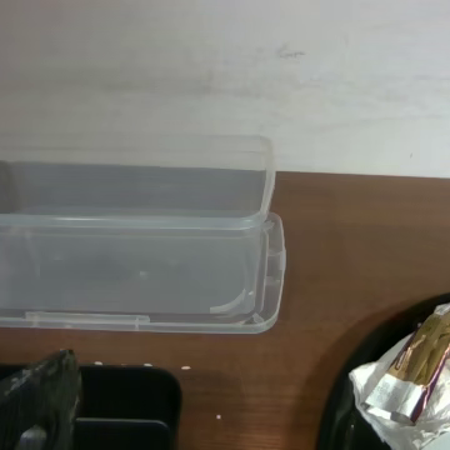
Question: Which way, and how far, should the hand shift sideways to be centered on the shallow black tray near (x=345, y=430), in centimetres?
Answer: right: 4.2cm

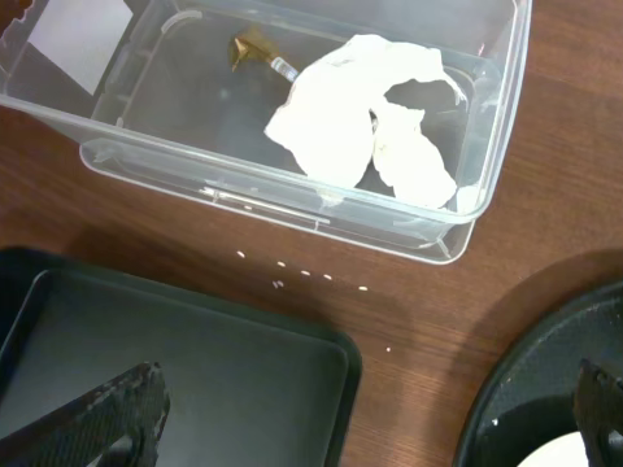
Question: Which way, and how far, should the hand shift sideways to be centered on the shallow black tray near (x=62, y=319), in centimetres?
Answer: left: 23.6cm

